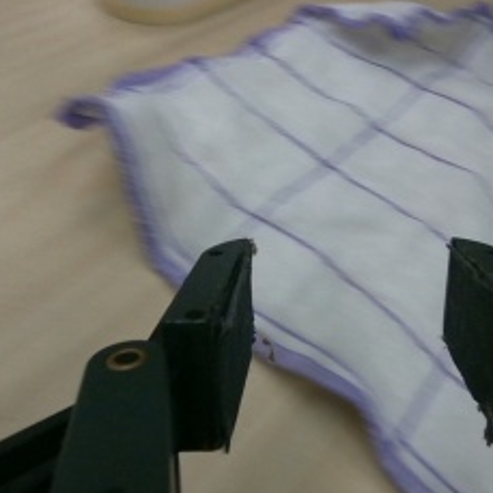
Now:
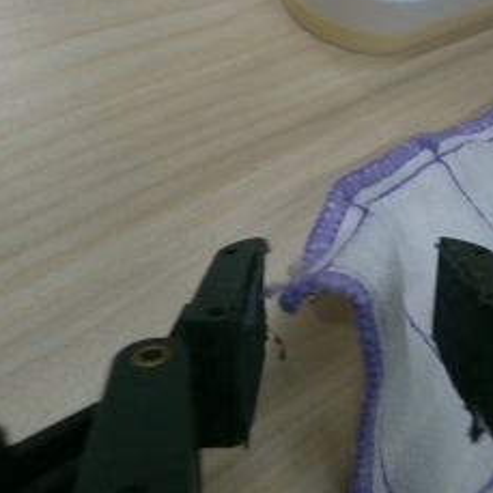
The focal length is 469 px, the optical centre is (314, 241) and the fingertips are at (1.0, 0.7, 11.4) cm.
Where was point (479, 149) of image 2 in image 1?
[240, 63]
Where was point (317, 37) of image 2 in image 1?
[126, 21]
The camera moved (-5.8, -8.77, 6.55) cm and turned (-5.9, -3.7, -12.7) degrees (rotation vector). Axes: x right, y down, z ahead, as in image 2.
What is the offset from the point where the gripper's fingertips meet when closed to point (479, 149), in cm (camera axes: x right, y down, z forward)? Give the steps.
Match in image 1: (240, 63)
Lens distortion: small
Without the rotation = (240, 63) rotated by (5.9, 3.7, 12.7) degrees = (316, -2)
Disparity in x = 316 - 479 = -163 px
Pixels from centre = 316 - 314 = 2 px
Depth = (focal length · move right - pixels from centre · move ahead) / disparity = (469 · (-5.8) - 2 · 6.55) / (-163) = (-2720.2 - 13.1) / (-163) = -2733.3 / (-163) = 16.8 cm
Right of the camera = (x - centre x) · depth / focal length = (479 - 314) · 16.8 / 469 = 5.9 cm
Down from the camera = (y - centre y) · depth / focal length = (149 - 241) · 16.8 / 469 = -3.3 cm
From the fingertips = (right, down, depth) - fingertips = (5.9, -3.3, 16.8) - (1.0, 0.7, 11.4) = (4.9, -4.0, 5.4) cm
Between the fingers? no
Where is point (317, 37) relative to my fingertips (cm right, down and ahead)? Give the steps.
Match in image 1: (126, 21)
Lens distortion: small
Without the rotation = (126, 21) rotated by (5.9, 3.7, 12.7) degrees = (210, -70)
Disparity in x = 210 - 317 = -107 px
Pixels from centre = 210 - 314 = -104 px
Depth = (focal length · move right - pixels from centre · move ahead) / disparity = (469 · (-5.8) - (-104) · 6.55) / (-107) = (-2720.2 - (-681.2)) / (-107) = -2039 / (-107) = 19.1 cm
Right of the camera = (x - centre x) · depth / focal length = (317 - 314) · 19.1 / 469 = 0.1 cm
Down from the camera = (y - centre y) · depth / focal length = (37 - 241) · 19.1 / 469 = -8.3 cm
From the fingertips = (right, down, depth) - fingertips = (0.1, -8.3, 19.1) - (1.0, 0.7, 11.4) = (-0.9, -9.0, 7.7) cm
Between the fingers? no
